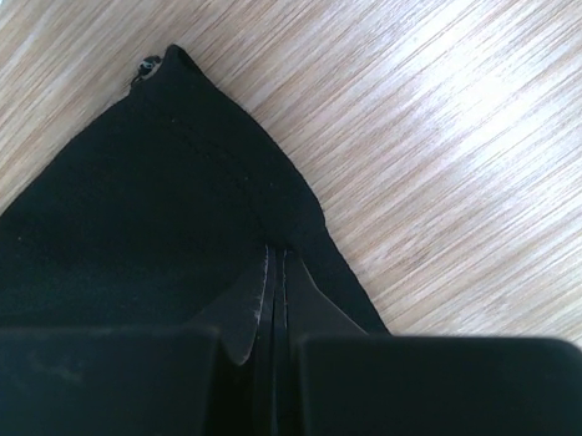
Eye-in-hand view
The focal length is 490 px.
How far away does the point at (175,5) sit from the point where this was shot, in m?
I'd say 0.130 metres.

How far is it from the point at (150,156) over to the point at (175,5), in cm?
Straight line: 4.3 centimetres.

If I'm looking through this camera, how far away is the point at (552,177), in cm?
The camera is 14.9 centimetres from the point at (552,177).

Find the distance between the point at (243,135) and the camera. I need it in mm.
It's roughly 141 millimetres from the lens.

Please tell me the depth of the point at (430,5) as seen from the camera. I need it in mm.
Somewhere near 130 millimetres.

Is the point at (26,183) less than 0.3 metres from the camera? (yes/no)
yes

